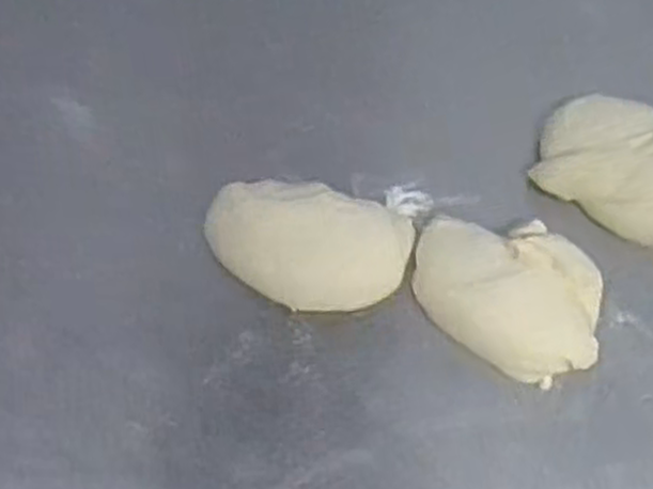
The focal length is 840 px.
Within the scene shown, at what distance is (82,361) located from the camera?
56.1cm

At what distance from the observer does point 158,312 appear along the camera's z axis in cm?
56.9

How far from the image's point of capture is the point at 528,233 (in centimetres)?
54.9

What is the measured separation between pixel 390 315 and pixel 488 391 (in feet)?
0.26

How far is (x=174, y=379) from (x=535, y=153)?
0.30 m

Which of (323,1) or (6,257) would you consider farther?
(323,1)

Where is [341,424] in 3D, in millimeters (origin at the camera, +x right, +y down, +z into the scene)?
(9, 114, 532)

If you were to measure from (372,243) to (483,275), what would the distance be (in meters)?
0.07

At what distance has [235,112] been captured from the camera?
0.64m

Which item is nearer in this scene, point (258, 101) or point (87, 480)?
point (87, 480)

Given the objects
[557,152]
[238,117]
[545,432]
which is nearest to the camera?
[545,432]

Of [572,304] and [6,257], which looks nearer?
[572,304]

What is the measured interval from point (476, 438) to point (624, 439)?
92mm

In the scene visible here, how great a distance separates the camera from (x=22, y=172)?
1.998ft

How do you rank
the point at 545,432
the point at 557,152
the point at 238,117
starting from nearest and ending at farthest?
the point at 545,432
the point at 557,152
the point at 238,117

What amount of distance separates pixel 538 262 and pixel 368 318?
4.49 inches

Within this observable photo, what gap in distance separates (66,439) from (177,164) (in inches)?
8.28

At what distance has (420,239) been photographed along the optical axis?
1.844 ft

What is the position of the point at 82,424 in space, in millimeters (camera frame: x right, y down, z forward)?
(-159, 118, 543)

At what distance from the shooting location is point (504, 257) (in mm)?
537

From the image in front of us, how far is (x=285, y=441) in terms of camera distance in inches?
20.84

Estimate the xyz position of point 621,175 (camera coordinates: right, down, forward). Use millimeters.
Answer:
(196, -46, 565)

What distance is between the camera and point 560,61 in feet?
2.15
